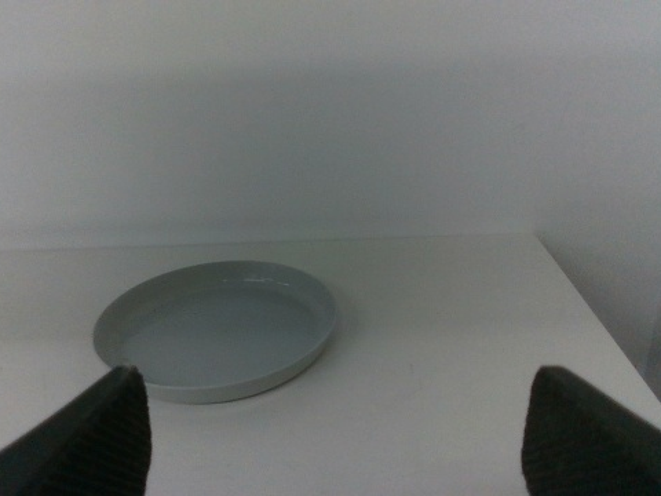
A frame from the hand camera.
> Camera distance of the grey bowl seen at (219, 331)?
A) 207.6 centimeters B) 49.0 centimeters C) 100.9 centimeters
B
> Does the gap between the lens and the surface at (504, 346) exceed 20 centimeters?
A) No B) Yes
B
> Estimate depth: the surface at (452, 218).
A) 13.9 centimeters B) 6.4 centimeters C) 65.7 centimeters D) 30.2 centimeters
C
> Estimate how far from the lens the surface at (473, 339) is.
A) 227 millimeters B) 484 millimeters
B
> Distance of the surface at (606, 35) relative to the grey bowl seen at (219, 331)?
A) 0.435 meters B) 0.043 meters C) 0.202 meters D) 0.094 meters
A
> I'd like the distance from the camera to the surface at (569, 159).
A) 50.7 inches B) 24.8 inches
B
